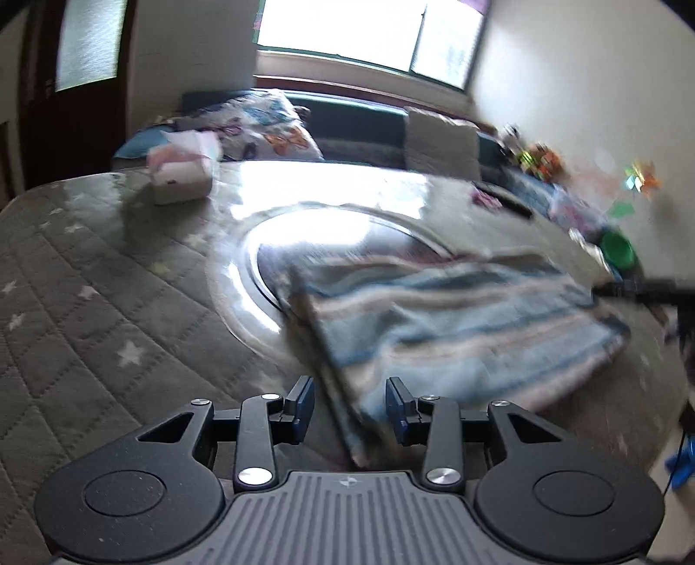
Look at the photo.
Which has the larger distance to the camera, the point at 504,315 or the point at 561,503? the point at 504,315
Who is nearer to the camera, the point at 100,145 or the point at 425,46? the point at 100,145
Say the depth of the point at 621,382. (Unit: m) 0.265 m
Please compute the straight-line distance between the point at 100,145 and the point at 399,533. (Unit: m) 2.267 m
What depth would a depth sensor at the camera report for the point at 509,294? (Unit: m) 0.327 m
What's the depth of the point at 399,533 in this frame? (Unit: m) 0.046 m
